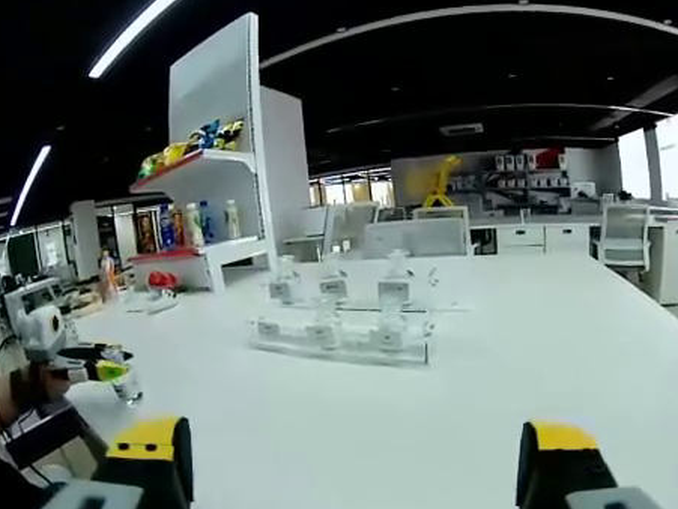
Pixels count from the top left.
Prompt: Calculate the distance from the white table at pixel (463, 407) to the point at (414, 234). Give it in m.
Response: I'd say 1.084m.

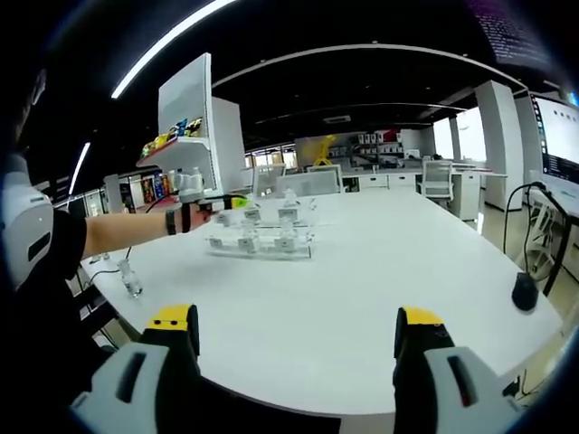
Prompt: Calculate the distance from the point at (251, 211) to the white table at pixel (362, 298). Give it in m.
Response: I'd say 0.367m.

